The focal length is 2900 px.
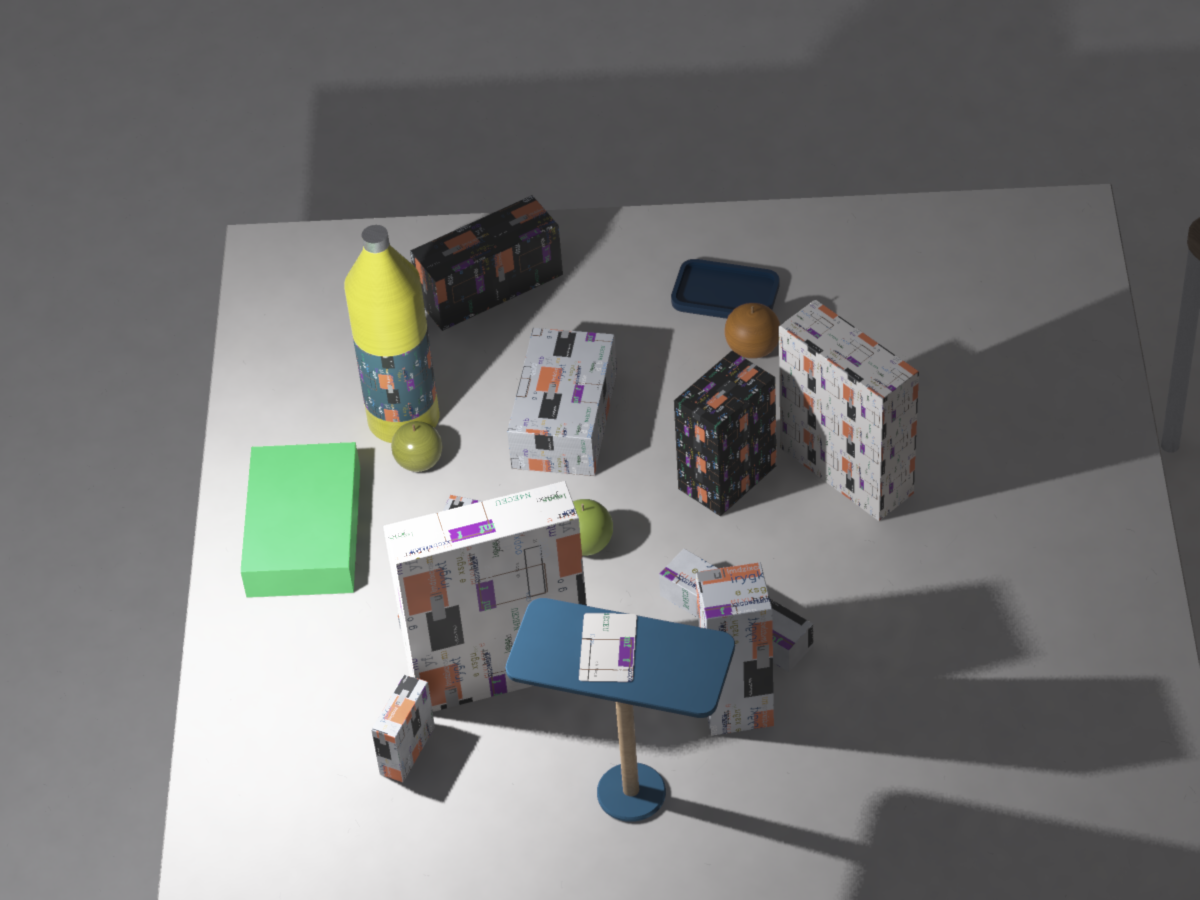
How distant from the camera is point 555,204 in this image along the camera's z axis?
4.89m

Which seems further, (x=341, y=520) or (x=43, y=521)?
(x=43, y=521)

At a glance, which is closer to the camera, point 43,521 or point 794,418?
point 794,418

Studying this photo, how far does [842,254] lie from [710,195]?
1244 mm

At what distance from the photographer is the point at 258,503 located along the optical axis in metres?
3.37

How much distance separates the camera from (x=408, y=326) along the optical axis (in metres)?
3.35

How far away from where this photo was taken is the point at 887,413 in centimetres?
323.7

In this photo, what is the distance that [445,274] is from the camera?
3.55 m

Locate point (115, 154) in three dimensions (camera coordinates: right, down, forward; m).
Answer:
(-0.840, -0.512, 5.029)

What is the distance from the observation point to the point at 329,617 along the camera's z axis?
332.0cm

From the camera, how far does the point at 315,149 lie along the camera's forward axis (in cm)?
501.1

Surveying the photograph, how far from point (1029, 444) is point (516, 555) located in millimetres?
712

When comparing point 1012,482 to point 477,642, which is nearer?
point 477,642

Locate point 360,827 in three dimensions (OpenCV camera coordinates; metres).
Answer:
(-0.258, 0.407, 3.128)

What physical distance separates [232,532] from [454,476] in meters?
0.27

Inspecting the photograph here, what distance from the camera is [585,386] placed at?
11.294 ft

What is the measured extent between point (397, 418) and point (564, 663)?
60.3 cm
